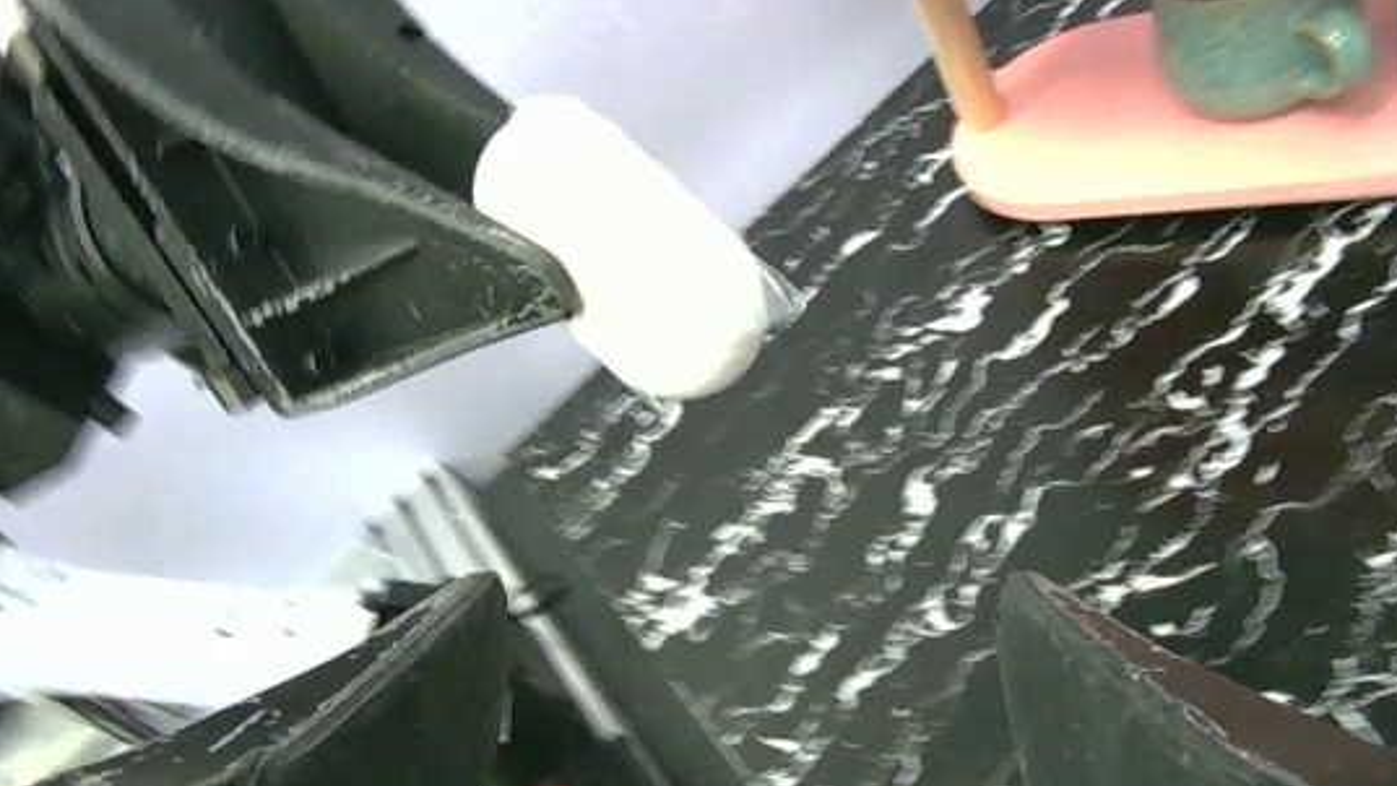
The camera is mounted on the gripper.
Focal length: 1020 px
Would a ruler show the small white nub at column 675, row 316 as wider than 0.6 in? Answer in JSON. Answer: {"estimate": true}
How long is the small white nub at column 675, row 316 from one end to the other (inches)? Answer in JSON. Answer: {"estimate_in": 2.6}
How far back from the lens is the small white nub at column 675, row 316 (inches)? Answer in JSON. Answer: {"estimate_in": 7.6}
